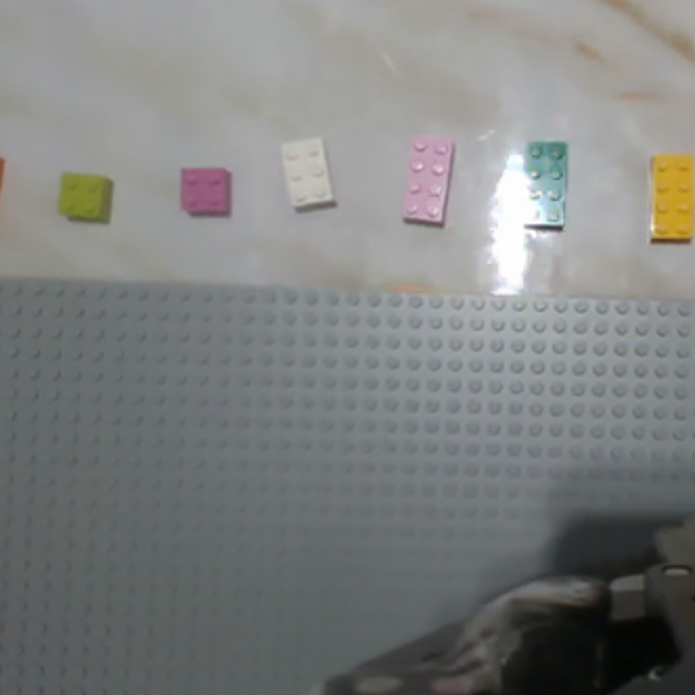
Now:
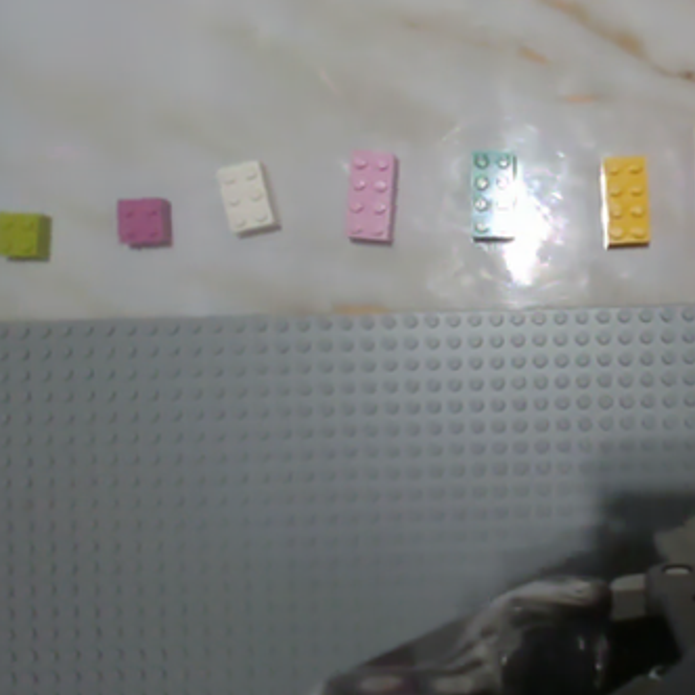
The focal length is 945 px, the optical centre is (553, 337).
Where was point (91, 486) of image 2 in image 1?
[138, 444]
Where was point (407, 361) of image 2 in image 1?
[450, 341]
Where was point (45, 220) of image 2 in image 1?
[108, 183]
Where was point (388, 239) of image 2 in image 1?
[441, 221]
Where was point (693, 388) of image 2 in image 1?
out of view
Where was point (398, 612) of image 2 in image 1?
[430, 582]
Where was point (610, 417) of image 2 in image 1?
[643, 406]
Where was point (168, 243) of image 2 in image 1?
[227, 214]
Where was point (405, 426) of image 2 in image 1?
[446, 402]
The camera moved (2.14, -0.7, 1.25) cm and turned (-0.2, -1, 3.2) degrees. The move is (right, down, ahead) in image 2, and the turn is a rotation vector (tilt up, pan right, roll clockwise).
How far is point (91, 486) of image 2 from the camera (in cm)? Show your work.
Same point in image 1: (138, 444)
Lens distortion: small
Corrected for the turn = (138, 444) rotated by (0.2, 1, -3.2) degrees = (164, 462)
Parallax in x = 164 - 91 = 73 px
Pixels from centre = 164 - 553 = -389 px
Depth = (focal length * move right - pixels from centre * move ahead) / parallax = (945 * 2.14 - (-389) * 1.25) / 73 = (2022.3 - (-486.25)) / 73 = 2508.55 / 73 = 34.4 cm
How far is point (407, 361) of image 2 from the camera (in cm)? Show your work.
Same point in image 1: (450, 341)
Lens distortion: small
Corrected for the turn = (450, 341) rotated by (0.2, 1, -3.2) degrees = (467, 343)
Parallax in x = 467 - 407 = 60 px
Pixels from centre = 467 - 553 = -86 px
Depth = (focal length * move right - pixels from centre * move ahead) / parallax = (945 * 2.14 - (-86) * 1.25) / 60 = (2022.3 - (-107.5)) / 60 = 2129.8 / 60 = 35.5 cm
